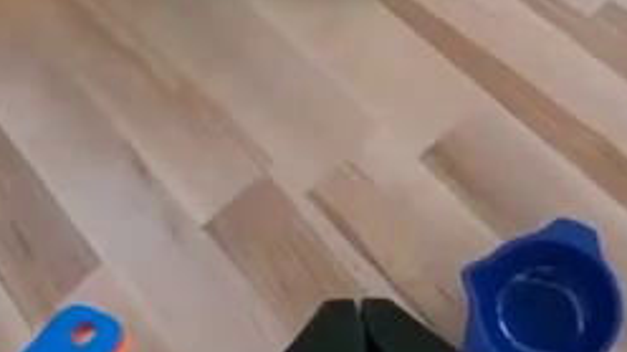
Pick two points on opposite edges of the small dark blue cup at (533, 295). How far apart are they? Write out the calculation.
Actual size ≈ 5.6 cm
Edges: (484, 259), (610, 351)
Apparent size = √((610 - 484)² + (351 - 259)²) = 156 px
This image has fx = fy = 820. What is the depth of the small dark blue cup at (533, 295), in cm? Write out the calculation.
Depth = focal length · actual size / apparent size = 820 · 5.6 / 156 = 29.4 cm
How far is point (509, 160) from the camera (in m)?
0.35
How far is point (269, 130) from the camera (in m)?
0.38
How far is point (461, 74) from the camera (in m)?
0.37
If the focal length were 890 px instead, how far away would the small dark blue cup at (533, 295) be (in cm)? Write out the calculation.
Depth = focal length · actual size / apparent size = 890 · 5.6 / 156 = 31.9 cm
